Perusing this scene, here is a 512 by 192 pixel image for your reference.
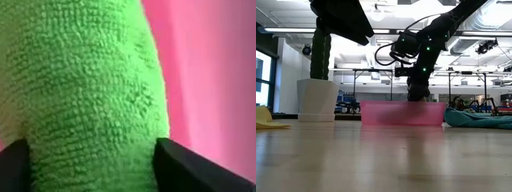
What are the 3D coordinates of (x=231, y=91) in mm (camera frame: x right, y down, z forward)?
(56, -3, 225)

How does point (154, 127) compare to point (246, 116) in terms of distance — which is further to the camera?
point (246, 116)

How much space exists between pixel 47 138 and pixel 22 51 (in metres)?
0.026

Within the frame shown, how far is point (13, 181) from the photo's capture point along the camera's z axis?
0.077 metres

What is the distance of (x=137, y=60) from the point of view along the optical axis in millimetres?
108

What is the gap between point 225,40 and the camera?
0.729 feet

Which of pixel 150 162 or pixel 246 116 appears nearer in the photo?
pixel 150 162

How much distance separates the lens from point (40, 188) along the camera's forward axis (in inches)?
3.64

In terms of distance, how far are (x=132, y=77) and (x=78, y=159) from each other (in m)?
0.027

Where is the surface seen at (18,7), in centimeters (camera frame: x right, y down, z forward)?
(-3.1, -2.5, 10.3)

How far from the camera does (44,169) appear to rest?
9.3cm

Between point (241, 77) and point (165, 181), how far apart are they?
0.148m

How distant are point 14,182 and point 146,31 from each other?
0.063m

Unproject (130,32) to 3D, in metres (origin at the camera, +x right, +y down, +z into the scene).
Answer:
(0.000, -0.018, 0.110)

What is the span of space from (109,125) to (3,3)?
48mm

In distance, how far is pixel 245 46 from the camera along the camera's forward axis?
0.759 ft

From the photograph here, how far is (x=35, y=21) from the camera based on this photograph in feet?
0.331

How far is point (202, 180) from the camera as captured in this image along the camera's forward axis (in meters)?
0.081

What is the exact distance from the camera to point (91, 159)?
0.093 meters

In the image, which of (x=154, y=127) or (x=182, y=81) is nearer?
(x=154, y=127)

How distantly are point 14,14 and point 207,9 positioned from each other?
13.6 cm
